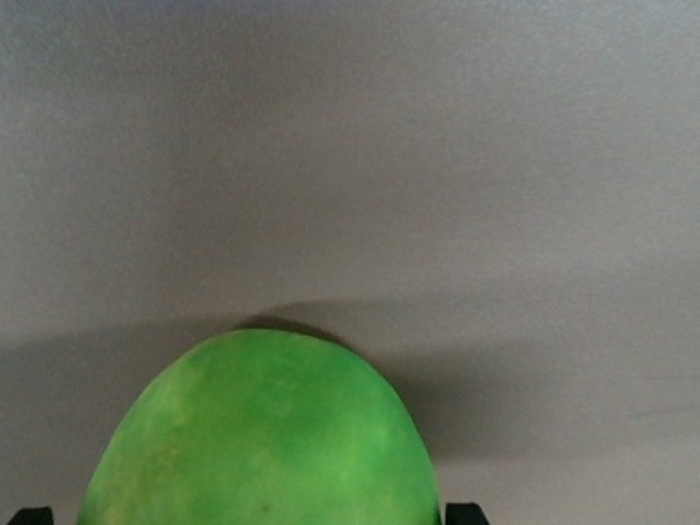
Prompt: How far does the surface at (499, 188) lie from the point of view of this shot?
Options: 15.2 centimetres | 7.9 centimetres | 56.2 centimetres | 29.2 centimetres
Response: 15.2 centimetres

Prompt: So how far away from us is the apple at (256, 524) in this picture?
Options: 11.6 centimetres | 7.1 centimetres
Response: 11.6 centimetres

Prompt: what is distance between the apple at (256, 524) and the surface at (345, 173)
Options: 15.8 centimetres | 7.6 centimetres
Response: 7.6 centimetres

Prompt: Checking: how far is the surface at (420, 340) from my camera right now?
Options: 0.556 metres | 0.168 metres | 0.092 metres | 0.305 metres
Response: 0.168 metres

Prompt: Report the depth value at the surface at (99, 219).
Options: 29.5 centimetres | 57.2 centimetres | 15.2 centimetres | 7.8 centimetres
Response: 15.2 centimetres

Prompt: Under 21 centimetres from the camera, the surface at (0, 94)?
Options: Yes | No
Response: Yes

